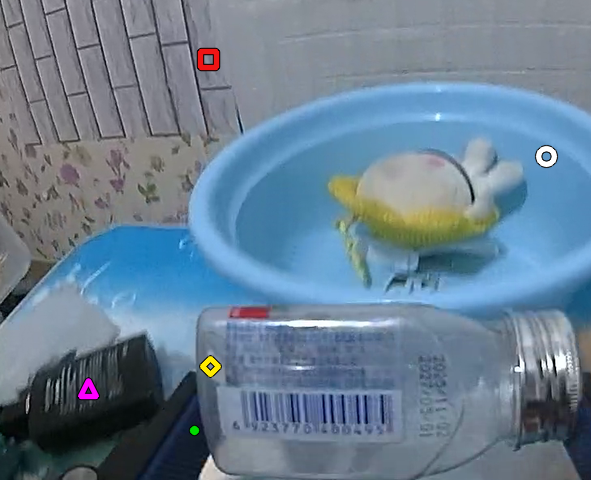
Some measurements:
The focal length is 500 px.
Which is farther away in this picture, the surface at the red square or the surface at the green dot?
The surface at the red square.
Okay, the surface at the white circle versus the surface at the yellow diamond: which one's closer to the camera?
The surface at the yellow diamond.
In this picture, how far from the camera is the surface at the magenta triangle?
About 269 mm.
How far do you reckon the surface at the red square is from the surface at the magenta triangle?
About 699 mm.
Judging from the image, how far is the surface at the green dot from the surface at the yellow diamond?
About 14 mm.
